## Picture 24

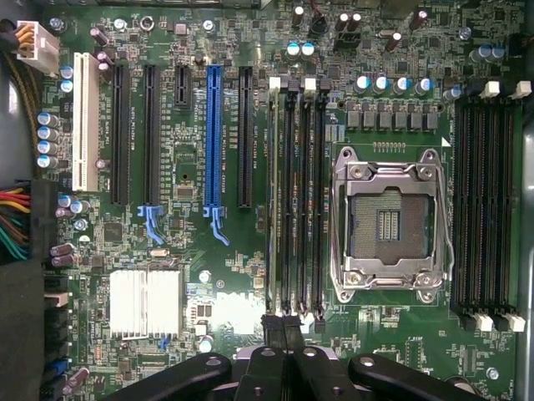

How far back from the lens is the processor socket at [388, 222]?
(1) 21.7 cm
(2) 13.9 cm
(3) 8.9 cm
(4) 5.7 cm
1
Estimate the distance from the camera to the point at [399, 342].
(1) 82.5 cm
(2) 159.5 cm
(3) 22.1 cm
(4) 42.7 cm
3
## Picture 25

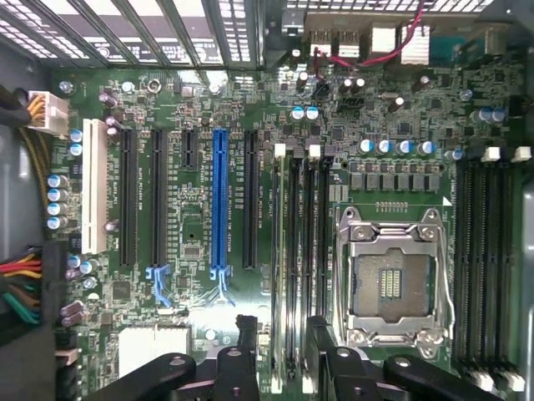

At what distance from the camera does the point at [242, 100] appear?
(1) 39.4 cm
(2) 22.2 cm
2
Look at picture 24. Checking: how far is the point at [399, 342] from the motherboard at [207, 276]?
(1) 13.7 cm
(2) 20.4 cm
1
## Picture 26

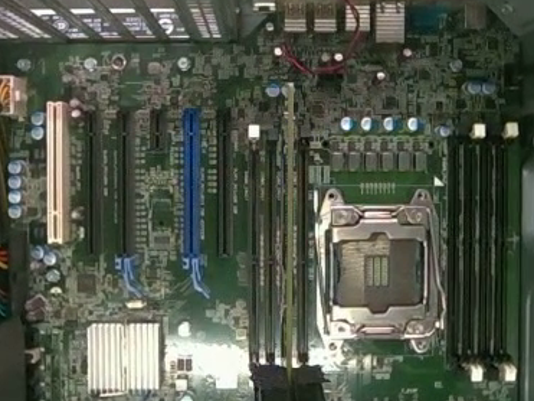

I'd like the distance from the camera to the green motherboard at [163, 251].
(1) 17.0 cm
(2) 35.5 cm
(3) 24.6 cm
2
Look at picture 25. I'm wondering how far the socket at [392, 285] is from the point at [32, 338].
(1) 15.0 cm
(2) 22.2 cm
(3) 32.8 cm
2
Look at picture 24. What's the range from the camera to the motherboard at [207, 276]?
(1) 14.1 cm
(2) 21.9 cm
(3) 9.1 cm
2
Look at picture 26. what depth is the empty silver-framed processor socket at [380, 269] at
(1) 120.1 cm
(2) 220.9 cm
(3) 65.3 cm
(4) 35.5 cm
4
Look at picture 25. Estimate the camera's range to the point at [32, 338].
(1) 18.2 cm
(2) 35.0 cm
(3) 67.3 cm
1
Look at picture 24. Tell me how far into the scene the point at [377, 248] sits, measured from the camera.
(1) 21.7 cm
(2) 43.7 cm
1
